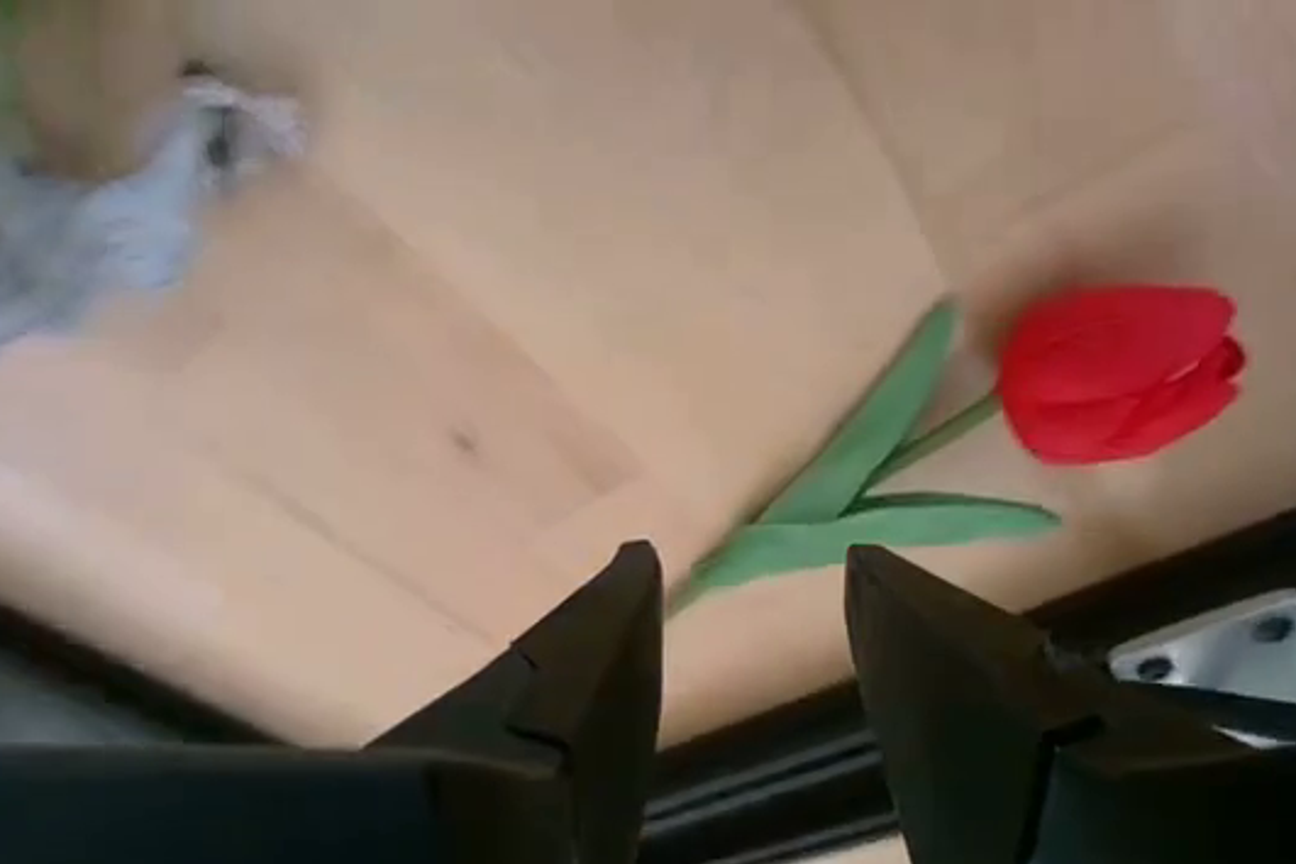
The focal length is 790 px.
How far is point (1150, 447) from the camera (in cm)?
17.5
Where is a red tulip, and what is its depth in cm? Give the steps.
Location: (1119, 374)
Edge pixels: (996, 380), (1242, 367)
Size in pixels = √((1242 - 996)² + (380 - 367)²) = 246 px
True size ≈ 5.0 cm
Depth = focal length · true size / size in pixels = 790 · 5.0 / 246 = 16.1 cm
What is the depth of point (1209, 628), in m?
0.21
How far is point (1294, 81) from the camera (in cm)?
14.5
